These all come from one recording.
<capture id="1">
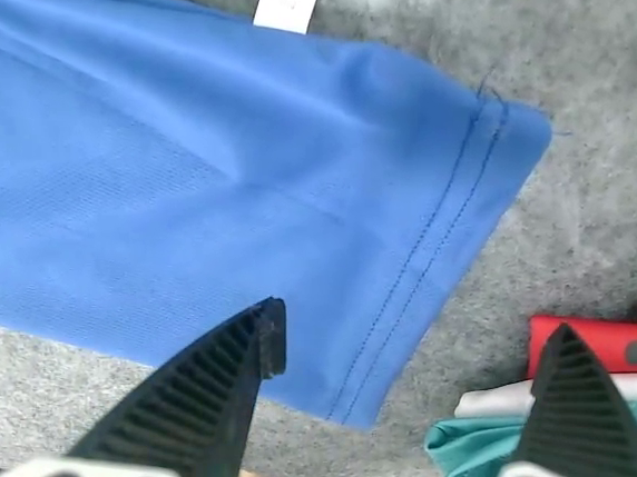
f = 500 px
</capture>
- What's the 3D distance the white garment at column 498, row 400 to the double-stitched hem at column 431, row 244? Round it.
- 3 inches
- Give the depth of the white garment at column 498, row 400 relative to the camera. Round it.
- 8 inches
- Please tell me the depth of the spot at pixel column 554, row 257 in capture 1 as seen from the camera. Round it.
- 7 inches
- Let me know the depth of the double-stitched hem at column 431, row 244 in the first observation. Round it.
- 7 inches
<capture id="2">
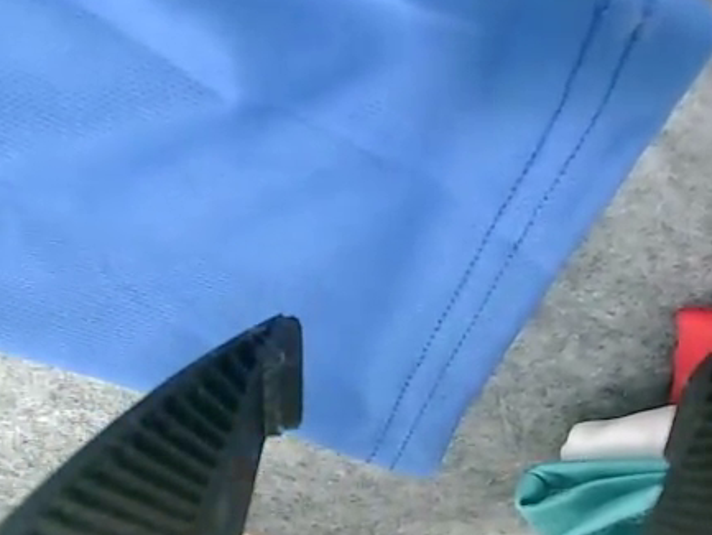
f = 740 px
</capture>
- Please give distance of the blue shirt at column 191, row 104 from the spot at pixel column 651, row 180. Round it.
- 4 inches
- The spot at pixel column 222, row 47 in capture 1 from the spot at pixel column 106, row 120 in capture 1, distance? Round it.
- 2 inches
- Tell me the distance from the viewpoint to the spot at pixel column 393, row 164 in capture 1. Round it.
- 6 inches
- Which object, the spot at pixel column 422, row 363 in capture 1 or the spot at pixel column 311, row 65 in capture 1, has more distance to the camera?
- The spot at pixel column 422, row 363 in capture 1
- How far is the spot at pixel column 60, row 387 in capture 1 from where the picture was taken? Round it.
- 9 inches
